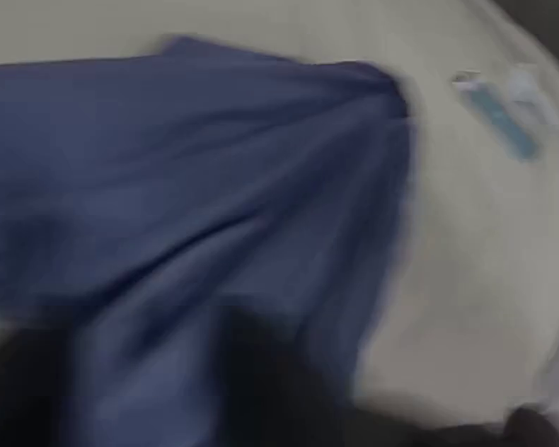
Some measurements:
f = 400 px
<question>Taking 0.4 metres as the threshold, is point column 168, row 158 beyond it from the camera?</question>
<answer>no</answer>
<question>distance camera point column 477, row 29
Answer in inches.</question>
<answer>22.6 inches</answer>
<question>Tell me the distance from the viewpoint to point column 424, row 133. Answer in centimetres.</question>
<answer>40.1 centimetres</answer>
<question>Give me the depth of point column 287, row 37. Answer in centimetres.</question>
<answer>40.9 centimetres</answer>
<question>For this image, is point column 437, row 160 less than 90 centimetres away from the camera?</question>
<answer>yes</answer>
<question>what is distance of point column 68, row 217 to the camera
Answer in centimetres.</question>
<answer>20.4 centimetres</answer>
